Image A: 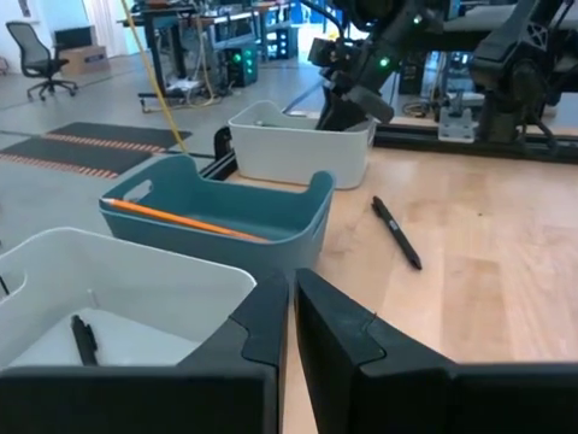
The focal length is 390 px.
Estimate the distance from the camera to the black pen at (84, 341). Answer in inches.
11
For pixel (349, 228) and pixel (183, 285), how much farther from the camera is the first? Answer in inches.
7
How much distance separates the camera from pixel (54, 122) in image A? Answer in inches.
153
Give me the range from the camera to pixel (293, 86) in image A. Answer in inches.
183
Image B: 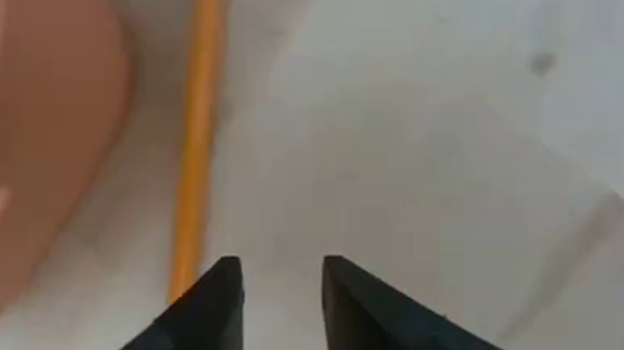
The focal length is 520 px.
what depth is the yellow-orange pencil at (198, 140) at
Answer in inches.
5
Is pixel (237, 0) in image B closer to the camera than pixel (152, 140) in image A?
yes
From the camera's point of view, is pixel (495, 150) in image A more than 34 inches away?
no
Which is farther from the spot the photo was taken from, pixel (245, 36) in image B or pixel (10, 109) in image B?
pixel (245, 36) in image B
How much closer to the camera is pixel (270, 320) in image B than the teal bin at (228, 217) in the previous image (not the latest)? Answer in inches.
12
